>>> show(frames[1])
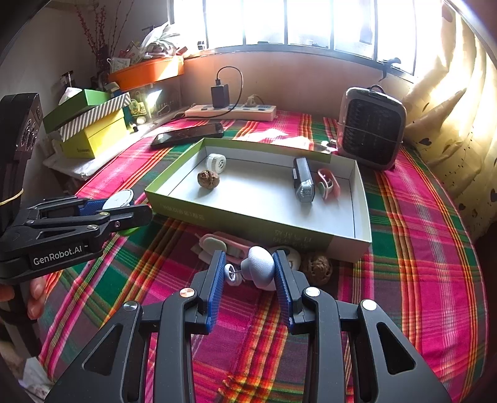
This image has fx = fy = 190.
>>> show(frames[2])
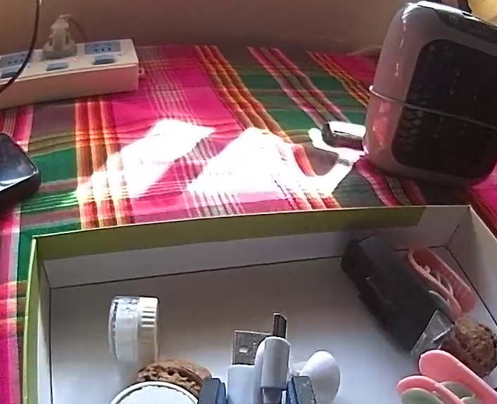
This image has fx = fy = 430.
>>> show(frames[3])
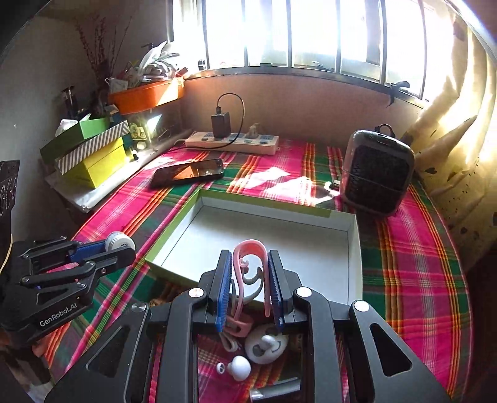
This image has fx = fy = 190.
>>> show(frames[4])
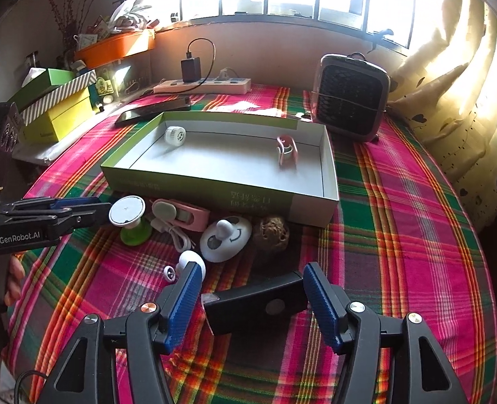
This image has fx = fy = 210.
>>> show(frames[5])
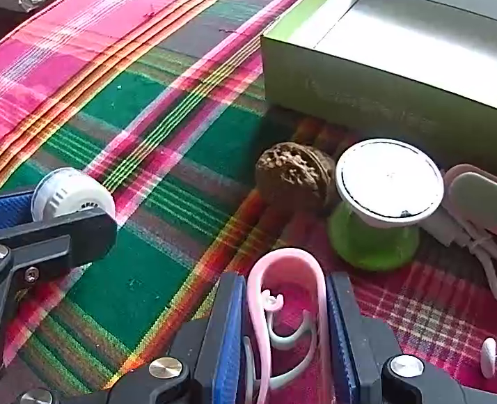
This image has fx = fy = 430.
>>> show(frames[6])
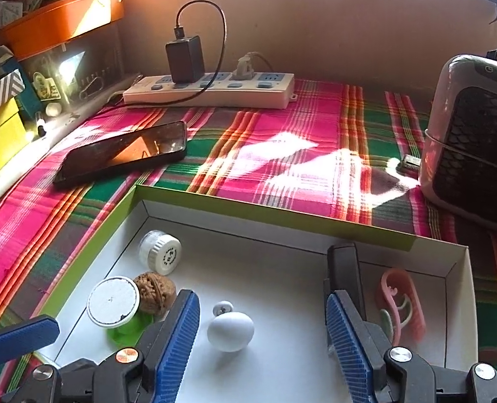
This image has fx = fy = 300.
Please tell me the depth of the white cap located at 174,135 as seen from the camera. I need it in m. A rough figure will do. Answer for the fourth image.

0.26 m.

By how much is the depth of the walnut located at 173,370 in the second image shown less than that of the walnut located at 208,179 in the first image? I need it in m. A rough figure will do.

0.09 m.

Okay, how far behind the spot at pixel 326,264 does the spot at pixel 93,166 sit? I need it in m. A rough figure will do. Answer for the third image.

0.15 m.

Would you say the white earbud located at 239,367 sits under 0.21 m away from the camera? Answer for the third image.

Yes.

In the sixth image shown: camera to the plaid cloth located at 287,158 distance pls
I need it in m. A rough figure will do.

0.29 m.

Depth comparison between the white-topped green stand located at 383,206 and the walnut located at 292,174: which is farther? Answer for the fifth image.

The walnut.

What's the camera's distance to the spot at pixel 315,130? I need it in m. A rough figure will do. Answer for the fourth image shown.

0.26 m.

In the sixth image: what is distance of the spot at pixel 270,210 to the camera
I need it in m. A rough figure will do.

0.19 m.

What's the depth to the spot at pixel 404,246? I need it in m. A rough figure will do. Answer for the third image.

0.23 m.

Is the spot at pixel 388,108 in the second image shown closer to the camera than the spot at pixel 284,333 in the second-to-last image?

No.

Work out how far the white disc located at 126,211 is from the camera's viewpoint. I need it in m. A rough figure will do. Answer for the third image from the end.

0.15 m.

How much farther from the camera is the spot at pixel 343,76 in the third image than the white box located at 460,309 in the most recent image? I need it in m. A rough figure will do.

0.25 m.

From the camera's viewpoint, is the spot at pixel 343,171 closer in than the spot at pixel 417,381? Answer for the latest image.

No.

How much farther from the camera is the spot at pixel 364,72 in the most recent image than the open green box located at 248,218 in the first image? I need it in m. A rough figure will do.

0.27 m.

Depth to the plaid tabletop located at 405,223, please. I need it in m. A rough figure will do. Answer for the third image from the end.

0.19 m.

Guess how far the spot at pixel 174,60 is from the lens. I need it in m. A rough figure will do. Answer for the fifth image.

0.23 m.

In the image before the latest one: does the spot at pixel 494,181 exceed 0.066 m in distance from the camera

Yes.

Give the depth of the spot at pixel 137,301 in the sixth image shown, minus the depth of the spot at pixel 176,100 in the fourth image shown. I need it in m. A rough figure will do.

-0.25 m.

